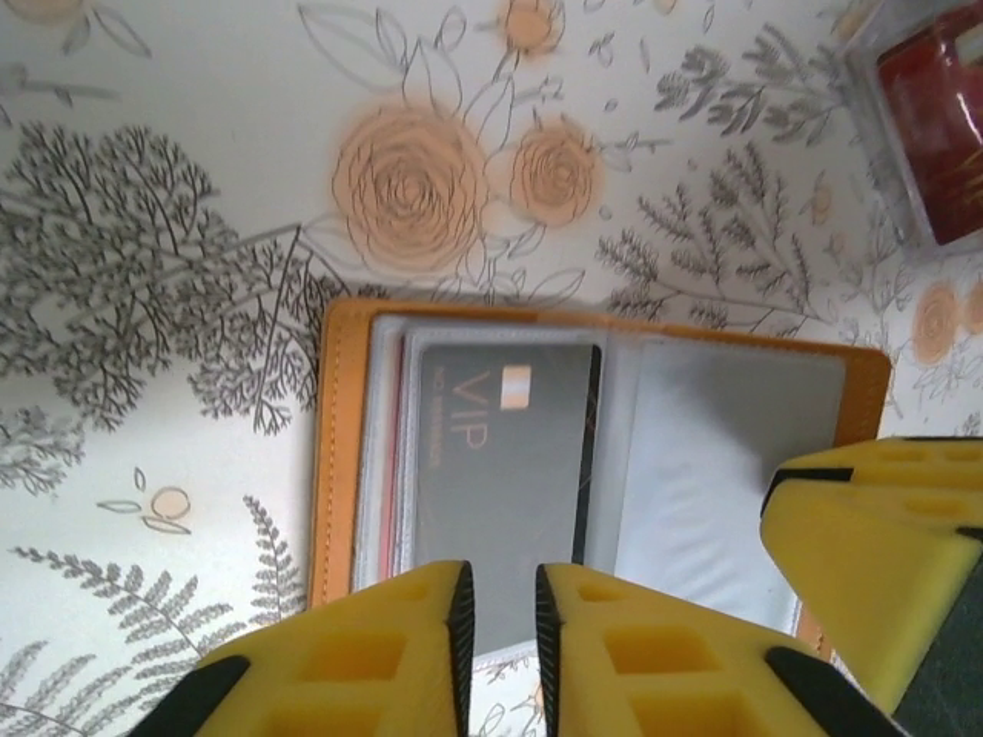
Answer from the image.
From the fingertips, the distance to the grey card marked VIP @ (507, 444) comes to 0.066 m.
